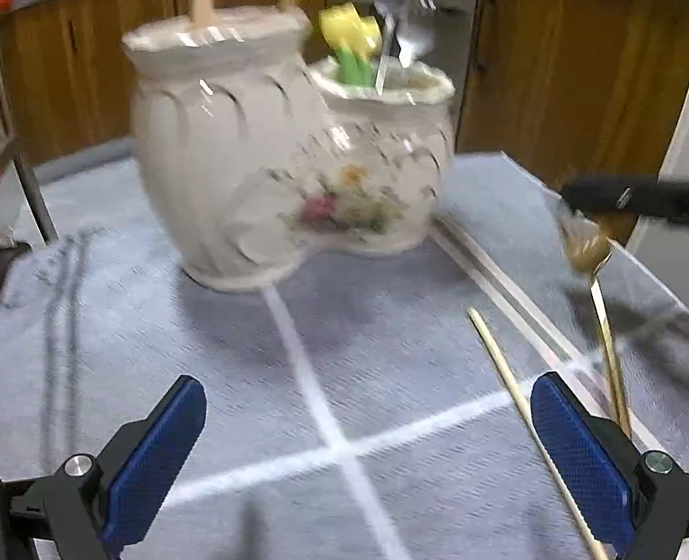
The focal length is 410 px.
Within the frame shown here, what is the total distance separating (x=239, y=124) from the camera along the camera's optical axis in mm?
147

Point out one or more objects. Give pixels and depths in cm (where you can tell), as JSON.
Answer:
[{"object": "grey mat", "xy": [239, 495], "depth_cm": 13.3}, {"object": "gold fork", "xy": [601, 298]}]

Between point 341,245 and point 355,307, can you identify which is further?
point 341,245

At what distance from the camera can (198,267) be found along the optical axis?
0.207 m

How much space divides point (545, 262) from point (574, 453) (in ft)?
0.595

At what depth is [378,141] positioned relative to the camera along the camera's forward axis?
18.3 cm

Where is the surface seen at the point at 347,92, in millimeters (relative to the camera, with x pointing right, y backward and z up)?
(1, -175, 87)

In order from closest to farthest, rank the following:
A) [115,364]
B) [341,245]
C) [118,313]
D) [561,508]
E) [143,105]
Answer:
[561,508] < [143,105] < [115,364] < [118,313] < [341,245]

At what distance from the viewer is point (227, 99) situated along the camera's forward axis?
14.1 cm

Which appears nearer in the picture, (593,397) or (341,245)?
(593,397)

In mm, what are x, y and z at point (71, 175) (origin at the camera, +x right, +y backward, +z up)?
(-1129, -1349, 417)

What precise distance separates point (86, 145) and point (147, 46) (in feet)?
5.174

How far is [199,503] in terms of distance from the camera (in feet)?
0.425

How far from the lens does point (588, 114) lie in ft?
1.443

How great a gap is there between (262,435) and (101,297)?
12.9cm

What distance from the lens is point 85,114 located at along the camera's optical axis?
1.228 meters

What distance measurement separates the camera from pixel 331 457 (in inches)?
5.80

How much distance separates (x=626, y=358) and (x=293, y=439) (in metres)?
0.175
